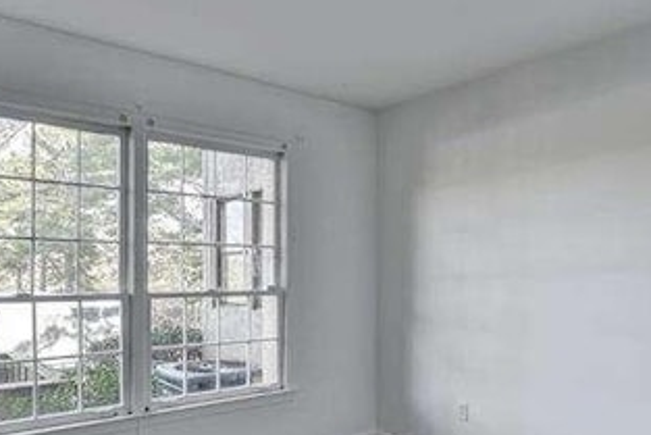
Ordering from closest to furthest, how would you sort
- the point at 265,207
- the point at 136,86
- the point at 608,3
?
the point at 608,3 → the point at 136,86 → the point at 265,207

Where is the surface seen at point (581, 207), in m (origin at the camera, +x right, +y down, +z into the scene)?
(1.38, -0.05, 3.08)

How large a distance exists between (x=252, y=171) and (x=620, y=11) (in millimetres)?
2202

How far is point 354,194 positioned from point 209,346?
1538 mm

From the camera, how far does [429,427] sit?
3810mm

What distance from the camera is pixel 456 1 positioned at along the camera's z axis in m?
2.65

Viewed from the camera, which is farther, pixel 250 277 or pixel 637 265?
pixel 250 277

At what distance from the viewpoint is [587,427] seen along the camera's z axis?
2935 mm

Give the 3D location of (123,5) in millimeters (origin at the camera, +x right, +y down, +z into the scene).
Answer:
(-904, -941, 2680)

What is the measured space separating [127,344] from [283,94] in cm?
185

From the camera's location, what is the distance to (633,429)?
9.02ft

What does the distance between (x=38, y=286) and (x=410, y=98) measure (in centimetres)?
264

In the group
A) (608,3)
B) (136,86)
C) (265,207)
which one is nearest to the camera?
(608,3)

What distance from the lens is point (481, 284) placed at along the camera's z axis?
11.7ft

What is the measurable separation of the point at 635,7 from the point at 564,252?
1.24 m

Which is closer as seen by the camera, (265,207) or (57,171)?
(57,171)

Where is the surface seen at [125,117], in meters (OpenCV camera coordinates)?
(-1.05, -0.52, 3.11)

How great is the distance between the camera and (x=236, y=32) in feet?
9.75

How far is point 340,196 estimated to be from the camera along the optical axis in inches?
162

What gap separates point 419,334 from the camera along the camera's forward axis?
156 inches

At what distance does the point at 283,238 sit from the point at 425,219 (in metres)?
1.00

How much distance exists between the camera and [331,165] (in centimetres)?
408

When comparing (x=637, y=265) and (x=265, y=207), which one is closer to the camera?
(x=637, y=265)
